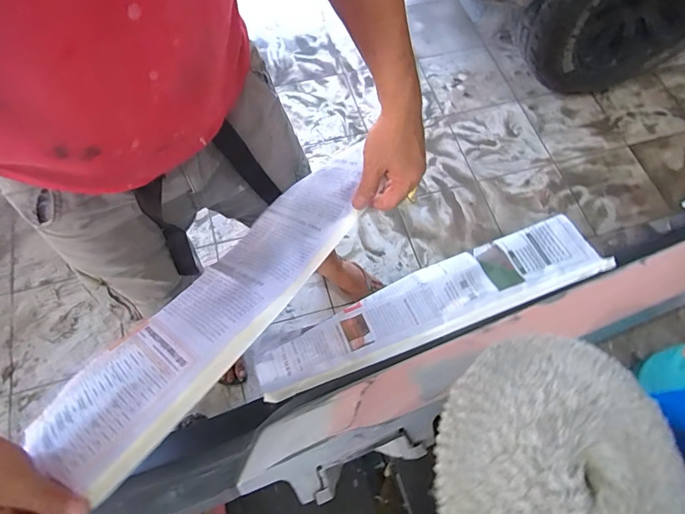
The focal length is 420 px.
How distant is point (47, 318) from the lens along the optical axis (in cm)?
126.6

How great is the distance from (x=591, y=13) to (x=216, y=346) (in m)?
1.440

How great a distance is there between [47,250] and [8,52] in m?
1.363

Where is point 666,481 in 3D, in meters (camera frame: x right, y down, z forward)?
(0.299, 0.207, 0.387)

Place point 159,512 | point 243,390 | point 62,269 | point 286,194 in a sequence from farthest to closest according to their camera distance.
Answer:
point 62,269
point 243,390
point 286,194
point 159,512

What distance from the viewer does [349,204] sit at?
0.531 meters

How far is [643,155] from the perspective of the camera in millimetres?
1591

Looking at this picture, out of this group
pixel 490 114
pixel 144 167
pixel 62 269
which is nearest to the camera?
pixel 144 167

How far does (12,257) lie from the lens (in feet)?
4.408

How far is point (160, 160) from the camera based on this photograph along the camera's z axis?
401 millimetres

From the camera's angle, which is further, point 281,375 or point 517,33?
point 517,33

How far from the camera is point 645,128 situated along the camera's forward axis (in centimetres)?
164.2

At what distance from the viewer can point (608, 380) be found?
1.342 feet

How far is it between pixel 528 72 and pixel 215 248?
139.0cm

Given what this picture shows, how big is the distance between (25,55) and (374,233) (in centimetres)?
119.1

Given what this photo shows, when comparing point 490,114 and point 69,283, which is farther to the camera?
point 490,114

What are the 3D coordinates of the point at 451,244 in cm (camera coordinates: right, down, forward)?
(36.1, -4.3, 139.4)

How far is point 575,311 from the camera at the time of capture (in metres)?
0.593

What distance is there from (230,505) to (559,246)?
70.4cm

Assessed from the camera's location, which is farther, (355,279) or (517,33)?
(517,33)

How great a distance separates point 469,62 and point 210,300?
1610 millimetres

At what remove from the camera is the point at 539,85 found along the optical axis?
65.08 inches

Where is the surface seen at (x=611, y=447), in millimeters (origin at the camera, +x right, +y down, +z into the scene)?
(240, 170, 375)
